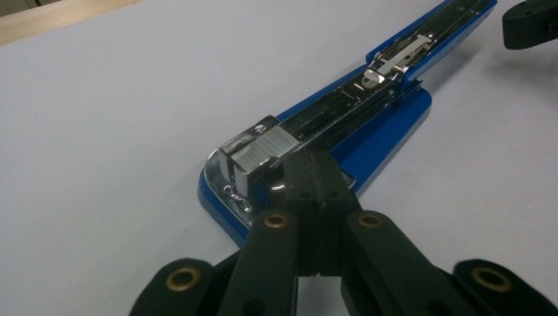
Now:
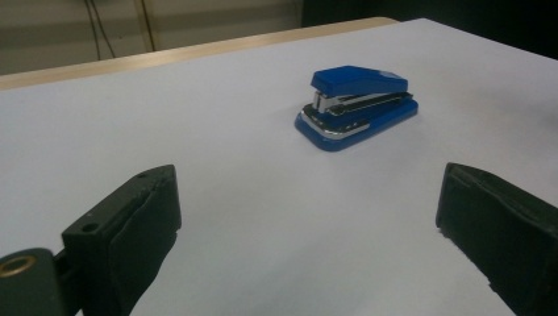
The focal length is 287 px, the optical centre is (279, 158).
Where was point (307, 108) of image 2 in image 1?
[217, 164]
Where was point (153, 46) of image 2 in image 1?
[37, 1]
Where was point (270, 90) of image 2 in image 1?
[151, 103]
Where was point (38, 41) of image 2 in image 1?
out of view
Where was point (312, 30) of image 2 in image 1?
out of view
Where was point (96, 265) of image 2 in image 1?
on the gripper
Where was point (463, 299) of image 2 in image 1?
out of view
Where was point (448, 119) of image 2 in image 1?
[480, 113]
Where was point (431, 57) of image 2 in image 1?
out of view
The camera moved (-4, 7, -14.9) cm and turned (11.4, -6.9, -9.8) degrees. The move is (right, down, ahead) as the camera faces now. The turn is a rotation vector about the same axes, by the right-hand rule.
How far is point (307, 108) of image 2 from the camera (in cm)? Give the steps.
In image 1: (217, 164)
Lens distortion: small
With the camera's turn undone = (217, 164) rotated by (-11.4, 6.9, 9.8) degrees = (246, 213)
Disparity in y = 213 - 108 = 105 px
Pixels from centre = 213 - 158 = 55 px
Depth = (focal length · move down - pixels from centre · move ahead) / disparity = (287 · 7 - 55 · (-14.9)) / 105 = (2009 - (-819.5)) / 105 = 2828.5 / 105 = 26.9 cm
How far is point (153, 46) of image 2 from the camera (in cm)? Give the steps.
In image 1: (37, 1)
Lens distortion: small
With the camera's turn undone = (37, 1) rotated by (-11.4, 6.9, 9.8) degrees = (128, 48)
Disparity in x = 128 - 153 = -25 px
Pixels from centre = 128 - 279 = -151 px
Depth = (focal length · move right - pixels from centre · move ahead) / disparity = (287 · (-4) - (-151) · (-14.9)) / (-25) = (-1148 - 2249.9) / (-25) = -3397.9 / (-25) = 135.9 cm
